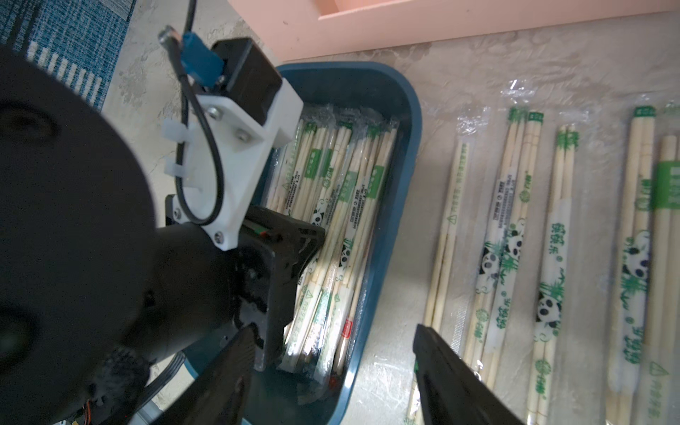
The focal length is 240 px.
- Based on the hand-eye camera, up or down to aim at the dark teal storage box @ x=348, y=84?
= up
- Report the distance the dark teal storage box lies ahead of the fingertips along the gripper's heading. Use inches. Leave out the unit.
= 5.8
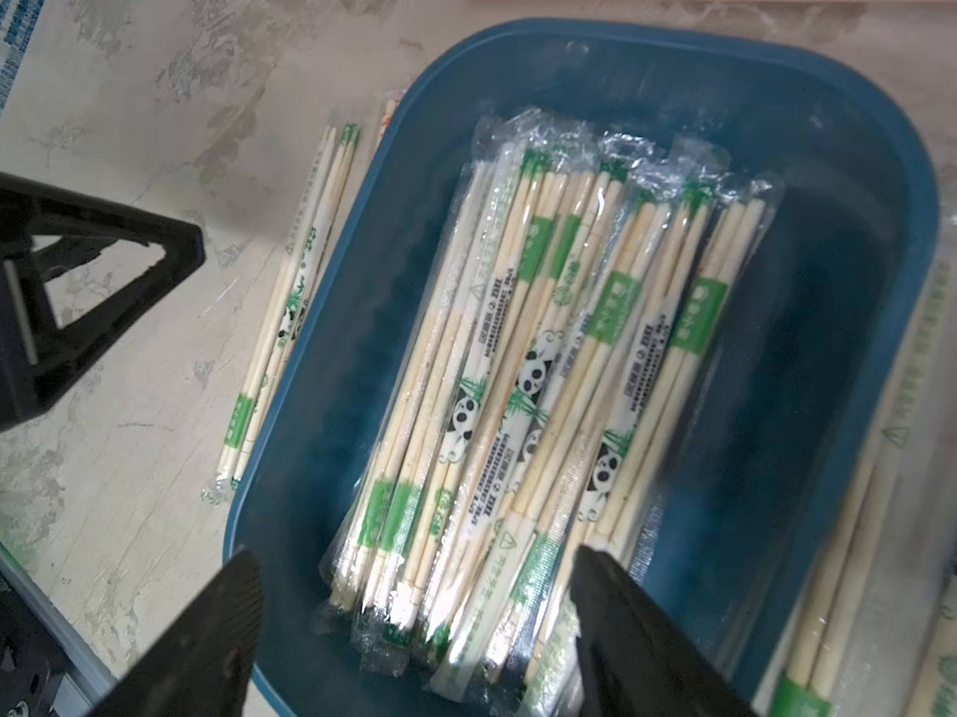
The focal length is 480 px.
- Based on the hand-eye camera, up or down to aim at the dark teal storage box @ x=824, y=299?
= up
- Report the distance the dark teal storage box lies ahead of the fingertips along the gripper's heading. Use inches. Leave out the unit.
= 3.2
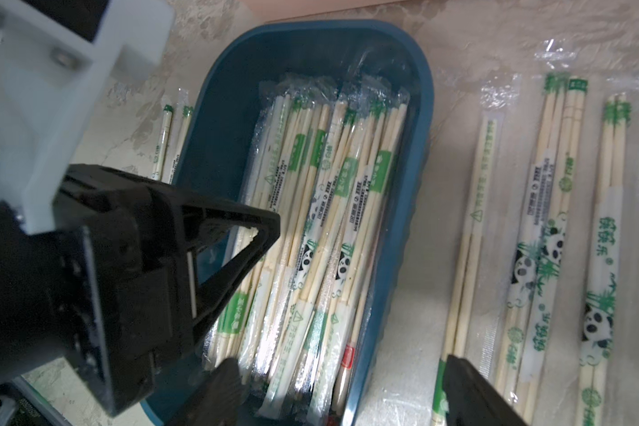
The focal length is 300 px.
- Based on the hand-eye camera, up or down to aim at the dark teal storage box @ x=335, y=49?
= up
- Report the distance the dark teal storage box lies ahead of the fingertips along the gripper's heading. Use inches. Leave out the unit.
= 6.0
